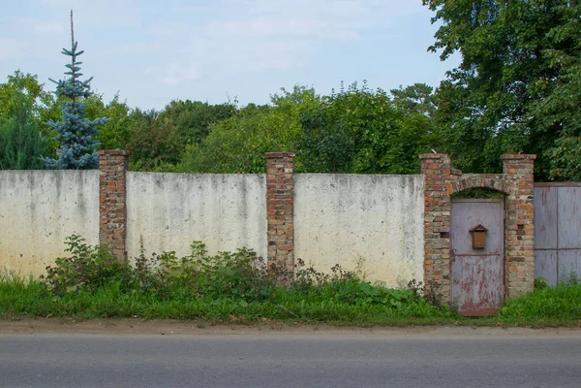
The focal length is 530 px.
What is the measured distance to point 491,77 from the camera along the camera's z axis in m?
16.8

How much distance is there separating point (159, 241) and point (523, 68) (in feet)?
38.6

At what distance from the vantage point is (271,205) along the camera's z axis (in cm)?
946

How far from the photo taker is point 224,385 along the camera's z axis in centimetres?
552

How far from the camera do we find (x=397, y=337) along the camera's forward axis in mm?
7723

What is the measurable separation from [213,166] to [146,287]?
12010mm

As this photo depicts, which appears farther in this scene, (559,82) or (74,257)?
(559,82)

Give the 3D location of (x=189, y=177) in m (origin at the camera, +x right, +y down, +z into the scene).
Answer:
(-1.81, -0.29, 9.55)

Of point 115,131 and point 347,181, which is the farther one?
point 115,131

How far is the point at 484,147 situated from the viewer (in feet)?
52.5

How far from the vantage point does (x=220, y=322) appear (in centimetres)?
819

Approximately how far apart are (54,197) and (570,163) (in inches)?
453

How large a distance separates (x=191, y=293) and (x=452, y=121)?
39.2ft

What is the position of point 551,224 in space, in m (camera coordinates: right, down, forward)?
(4.86, 0.57, 9.95)

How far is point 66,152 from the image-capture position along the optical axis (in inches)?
480

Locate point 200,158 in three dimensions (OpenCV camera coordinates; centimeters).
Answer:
(-362, -143, 2161)

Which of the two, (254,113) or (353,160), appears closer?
(353,160)

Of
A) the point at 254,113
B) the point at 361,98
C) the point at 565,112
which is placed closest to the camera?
the point at 565,112

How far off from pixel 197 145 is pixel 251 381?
84.0ft

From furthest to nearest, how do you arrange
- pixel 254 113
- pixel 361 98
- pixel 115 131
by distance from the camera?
pixel 254 113 → pixel 115 131 → pixel 361 98

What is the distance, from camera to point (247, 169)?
1524 centimetres

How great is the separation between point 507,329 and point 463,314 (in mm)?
1326

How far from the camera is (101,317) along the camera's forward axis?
27.1ft
